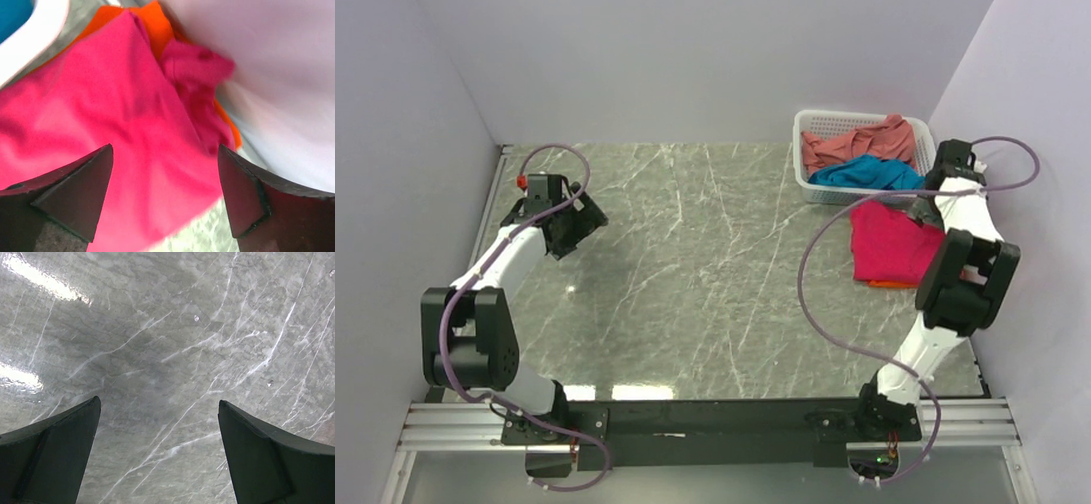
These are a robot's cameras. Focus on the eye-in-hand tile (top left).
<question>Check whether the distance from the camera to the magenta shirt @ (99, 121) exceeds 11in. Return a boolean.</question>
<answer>False</answer>
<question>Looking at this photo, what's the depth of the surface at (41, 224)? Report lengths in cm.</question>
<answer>7.0cm.</answer>
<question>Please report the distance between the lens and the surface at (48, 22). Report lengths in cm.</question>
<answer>10.8cm.</answer>
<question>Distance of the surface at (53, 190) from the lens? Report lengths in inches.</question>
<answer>3.0in.</answer>
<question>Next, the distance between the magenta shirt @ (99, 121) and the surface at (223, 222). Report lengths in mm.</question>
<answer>245mm.</answer>
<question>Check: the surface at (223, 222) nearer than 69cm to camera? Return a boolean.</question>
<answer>True</answer>
